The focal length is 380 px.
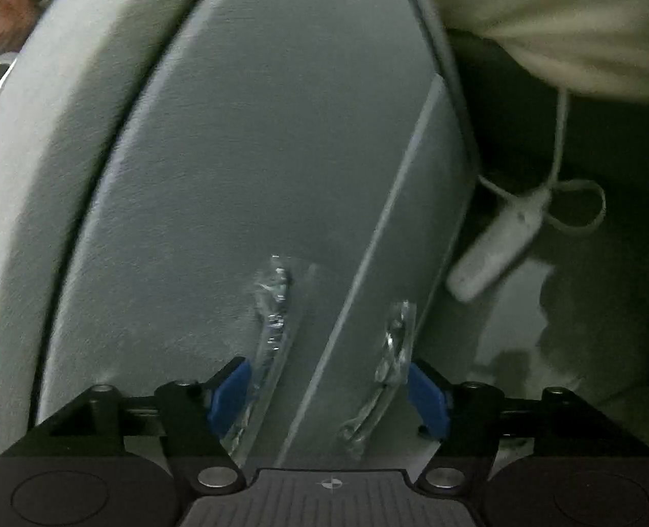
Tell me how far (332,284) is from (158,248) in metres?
0.103

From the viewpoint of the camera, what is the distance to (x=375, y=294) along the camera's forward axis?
0.787 feet

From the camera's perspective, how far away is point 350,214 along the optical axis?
7.59 inches

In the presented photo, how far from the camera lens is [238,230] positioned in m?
0.137

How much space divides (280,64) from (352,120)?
0.175 feet

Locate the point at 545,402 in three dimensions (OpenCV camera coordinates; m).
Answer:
(0.057, 0.036, 0.082)

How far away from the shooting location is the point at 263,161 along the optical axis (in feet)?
0.449

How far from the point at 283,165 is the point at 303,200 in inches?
0.80

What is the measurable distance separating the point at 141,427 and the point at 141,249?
0.176 ft

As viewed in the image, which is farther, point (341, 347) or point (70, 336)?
point (341, 347)

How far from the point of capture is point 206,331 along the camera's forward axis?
13.8 centimetres

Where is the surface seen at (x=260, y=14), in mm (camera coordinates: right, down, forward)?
(-23, -87, 112)

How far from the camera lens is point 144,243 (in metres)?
0.108

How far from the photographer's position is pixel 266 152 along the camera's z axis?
137 mm

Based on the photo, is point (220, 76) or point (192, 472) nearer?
point (192, 472)

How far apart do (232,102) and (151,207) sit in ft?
0.144

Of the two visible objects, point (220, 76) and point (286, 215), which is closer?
point (220, 76)

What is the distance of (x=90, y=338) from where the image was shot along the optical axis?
0.100 meters

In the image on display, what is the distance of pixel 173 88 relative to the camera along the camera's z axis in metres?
0.099

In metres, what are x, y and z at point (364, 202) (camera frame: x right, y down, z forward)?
(0.021, -0.032, 0.200)

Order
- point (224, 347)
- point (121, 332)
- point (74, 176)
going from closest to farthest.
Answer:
point (74, 176) < point (121, 332) < point (224, 347)

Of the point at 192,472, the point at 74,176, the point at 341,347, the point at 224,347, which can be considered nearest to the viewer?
the point at 192,472

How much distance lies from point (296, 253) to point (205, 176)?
6.0 centimetres
